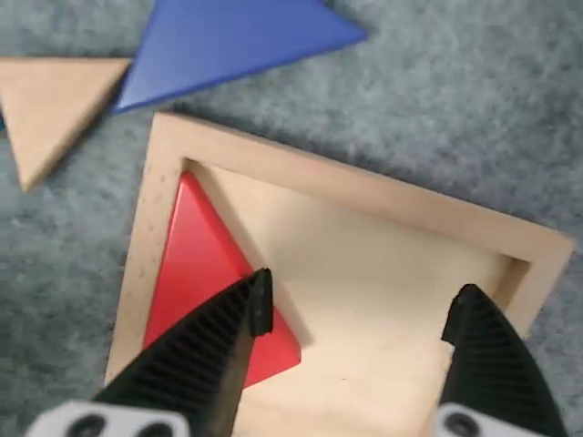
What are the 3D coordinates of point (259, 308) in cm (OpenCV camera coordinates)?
(-1.2, 2.5, 11.5)

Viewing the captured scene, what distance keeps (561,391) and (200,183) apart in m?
0.15

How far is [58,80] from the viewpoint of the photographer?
0.11m

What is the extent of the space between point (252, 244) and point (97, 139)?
55 millimetres

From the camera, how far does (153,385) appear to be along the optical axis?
3.22 inches

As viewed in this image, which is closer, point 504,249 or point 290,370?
point 504,249

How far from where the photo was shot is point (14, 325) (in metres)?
0.14

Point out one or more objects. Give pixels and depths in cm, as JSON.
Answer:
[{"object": "large red triangle", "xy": [205, 283], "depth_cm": 13.1}, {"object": "tan triangle", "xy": [46, 100], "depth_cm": 11.4}, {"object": "square wooden tray", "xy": [365, 191], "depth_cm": 11.7}, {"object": "dark blue triangle", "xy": [228, 41], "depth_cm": 10.9}]

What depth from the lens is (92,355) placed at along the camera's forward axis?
0.472ft

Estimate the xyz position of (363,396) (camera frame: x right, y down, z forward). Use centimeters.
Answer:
(2.2, 6.3, 14.6)

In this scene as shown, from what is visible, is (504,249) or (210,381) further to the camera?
(504,249)

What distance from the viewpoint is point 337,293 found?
5.28 inches

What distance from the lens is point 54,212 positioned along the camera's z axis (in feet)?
0.42

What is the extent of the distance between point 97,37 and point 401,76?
0.09m

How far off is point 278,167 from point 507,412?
0.08m

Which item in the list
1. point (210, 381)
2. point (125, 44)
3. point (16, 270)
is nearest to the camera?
point (210, 381)

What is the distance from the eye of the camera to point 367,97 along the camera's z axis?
0.384ft

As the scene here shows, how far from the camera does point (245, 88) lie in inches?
4.58
